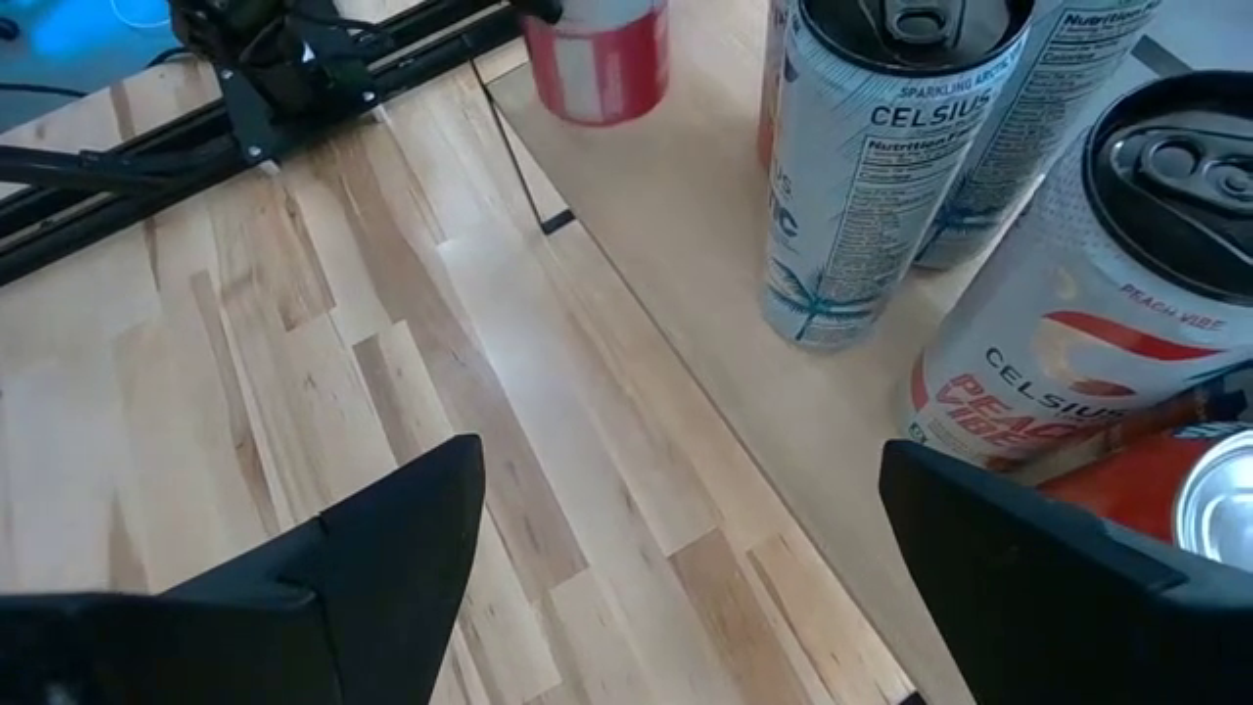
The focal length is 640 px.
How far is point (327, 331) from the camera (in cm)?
48.9
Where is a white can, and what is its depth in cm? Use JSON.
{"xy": [1103, 314], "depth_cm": 13.2}
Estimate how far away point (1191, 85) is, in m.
0.132
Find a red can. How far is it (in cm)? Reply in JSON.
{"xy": [598, 51], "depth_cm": 26.3}
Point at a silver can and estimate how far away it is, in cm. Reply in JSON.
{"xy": [897, 65], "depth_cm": 14.3}
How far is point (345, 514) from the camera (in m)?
0.074
